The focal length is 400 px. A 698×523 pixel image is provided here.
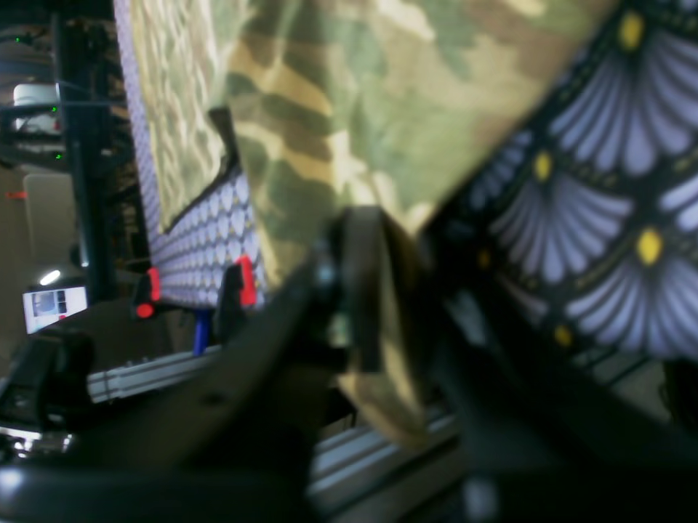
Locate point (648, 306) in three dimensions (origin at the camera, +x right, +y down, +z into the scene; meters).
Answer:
(0.059, 0.009, 0.072)

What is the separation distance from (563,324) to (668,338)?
21 mm

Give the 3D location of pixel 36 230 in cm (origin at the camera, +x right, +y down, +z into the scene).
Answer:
(-227.2, -22.6, 317.6)

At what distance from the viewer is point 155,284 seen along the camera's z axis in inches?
28.10

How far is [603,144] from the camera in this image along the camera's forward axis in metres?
0.08

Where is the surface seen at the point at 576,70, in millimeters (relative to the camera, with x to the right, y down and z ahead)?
(48, -40, 78)

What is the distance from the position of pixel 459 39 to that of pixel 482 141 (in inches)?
0.96

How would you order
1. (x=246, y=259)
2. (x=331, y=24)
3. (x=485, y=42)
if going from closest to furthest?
1. (x=485, y=42)
2. (x=331, y=24)
3. (x=246, y=259)

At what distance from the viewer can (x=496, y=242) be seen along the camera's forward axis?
0.10 metres

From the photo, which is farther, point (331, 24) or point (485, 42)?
point (331, 24)

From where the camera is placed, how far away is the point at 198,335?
768 mm

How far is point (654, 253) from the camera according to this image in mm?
70

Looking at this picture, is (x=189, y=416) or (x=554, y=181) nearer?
(x=189, y=416)

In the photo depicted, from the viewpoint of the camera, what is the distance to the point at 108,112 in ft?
2.98

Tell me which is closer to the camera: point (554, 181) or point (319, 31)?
point (554, 181)

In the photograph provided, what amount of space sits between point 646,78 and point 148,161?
671 mm

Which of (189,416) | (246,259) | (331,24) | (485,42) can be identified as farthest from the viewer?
(246,259)

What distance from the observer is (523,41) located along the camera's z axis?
80 mm

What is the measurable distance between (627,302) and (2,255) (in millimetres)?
4157

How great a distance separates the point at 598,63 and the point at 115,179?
40.04 inches

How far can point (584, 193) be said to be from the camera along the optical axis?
3.17 inches

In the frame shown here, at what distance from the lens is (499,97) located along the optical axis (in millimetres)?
85
